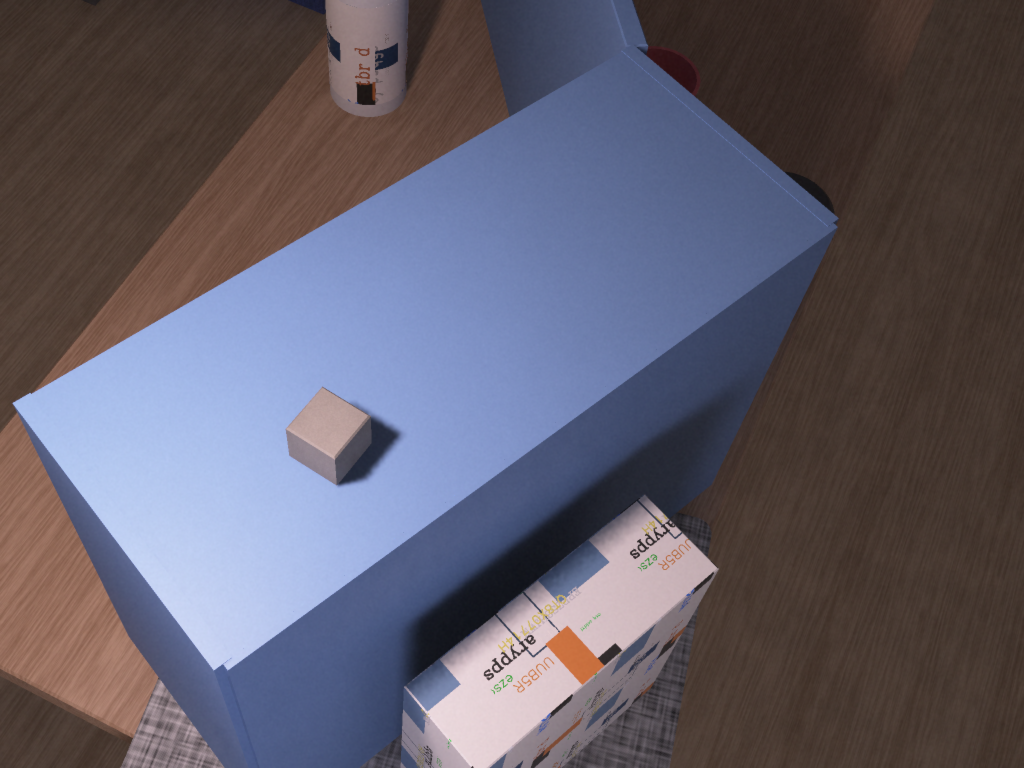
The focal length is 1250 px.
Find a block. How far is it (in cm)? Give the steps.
Location: (329, 435)
Opposite edges: (308, 467), (349, 403)
Size in the image = √((349 - 308)² + (467 - 403)²) = 76 px
Real size ≈ 3.6 cm
Distance from the camera = focal length · real size / size in the image = 1250 · 3.6 / 76 = 59.2 cm
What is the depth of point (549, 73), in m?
0.952
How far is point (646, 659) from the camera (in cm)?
74.1
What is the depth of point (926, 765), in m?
1.797
